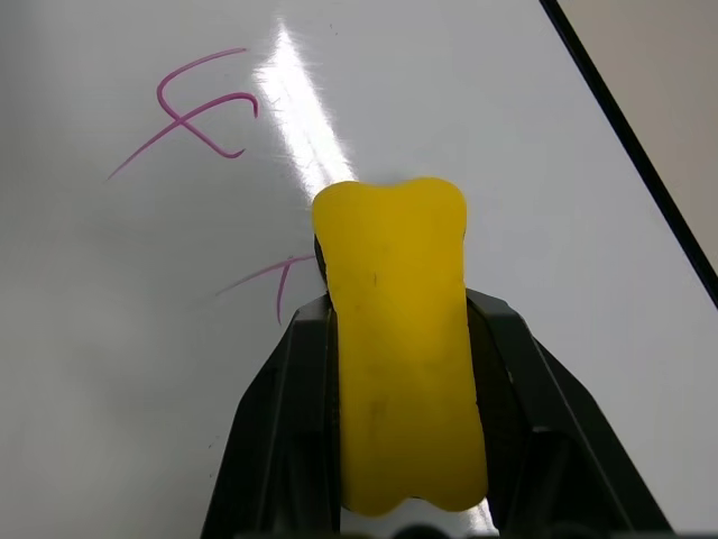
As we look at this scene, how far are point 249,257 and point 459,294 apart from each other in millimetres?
59

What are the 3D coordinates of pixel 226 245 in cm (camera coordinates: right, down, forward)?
(-3.4, -0.7, 11.9)

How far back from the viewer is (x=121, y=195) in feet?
0.39

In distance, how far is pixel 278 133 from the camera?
12.7 centimetres

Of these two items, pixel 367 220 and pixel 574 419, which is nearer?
pixel 574 419

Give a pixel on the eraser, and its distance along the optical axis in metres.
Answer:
(398,338), 0.080 metres

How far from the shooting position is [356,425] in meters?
0.07

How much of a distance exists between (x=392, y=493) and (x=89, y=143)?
0.385 feet

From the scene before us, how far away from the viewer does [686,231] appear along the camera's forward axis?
134 mm

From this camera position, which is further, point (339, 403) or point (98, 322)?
point (98, 322)

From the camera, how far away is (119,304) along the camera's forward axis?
0.369 feet

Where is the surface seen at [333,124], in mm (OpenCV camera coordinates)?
(-6, -43, 129)

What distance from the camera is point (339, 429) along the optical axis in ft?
0.24

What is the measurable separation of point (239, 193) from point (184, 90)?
0.115ft

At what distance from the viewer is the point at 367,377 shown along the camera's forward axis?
77 mm

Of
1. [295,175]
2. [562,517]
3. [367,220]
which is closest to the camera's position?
[562,517]

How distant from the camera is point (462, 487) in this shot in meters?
0.07
